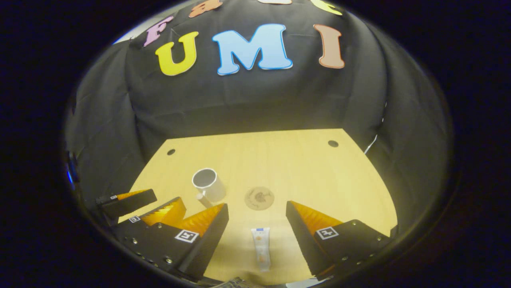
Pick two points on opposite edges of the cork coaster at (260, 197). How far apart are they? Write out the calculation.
True size ≈ 9.0 cm
Edges: (244, 198), (274, 198)
Size in pixels = 274 − 244 = 30 px
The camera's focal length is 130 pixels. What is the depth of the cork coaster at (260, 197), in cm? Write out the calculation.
Distance = focal length × true size / size in pixels = 130 × 9.0 / 30 = 39.0 cm
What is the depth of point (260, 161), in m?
0.52
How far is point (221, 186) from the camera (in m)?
0.37
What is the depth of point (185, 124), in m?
0.72
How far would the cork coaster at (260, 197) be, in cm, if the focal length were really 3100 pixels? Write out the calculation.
Distance = focal length × true size / size in pixels = 3100 × 9.0 / 30 = 930.0 cm
